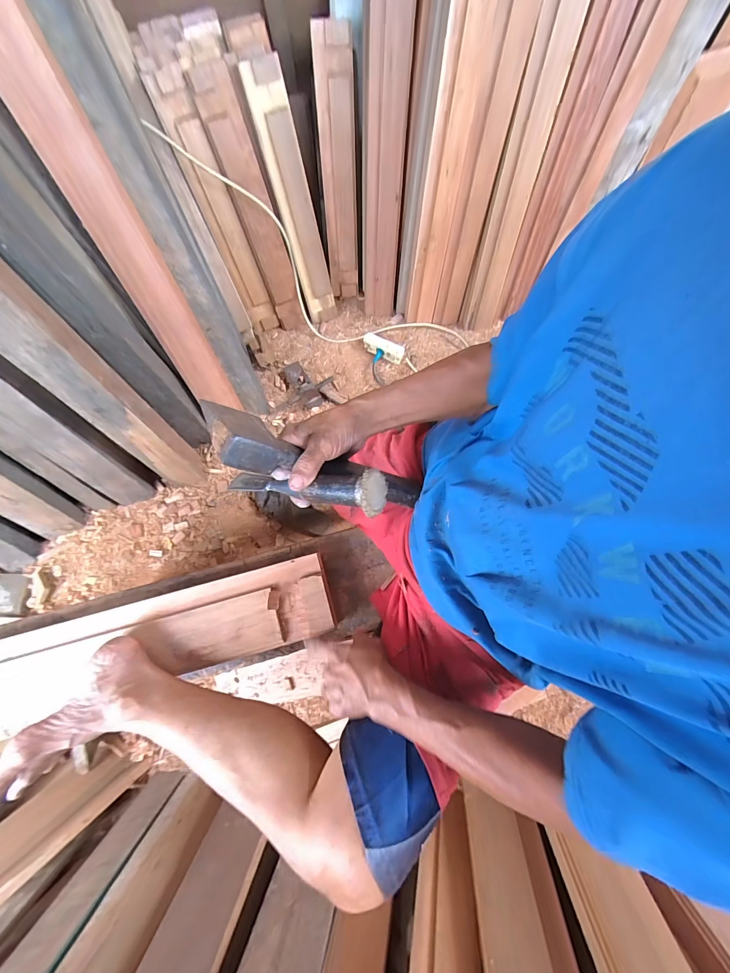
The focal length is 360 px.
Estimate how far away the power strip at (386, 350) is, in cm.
138.6
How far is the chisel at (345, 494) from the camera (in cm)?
43.5
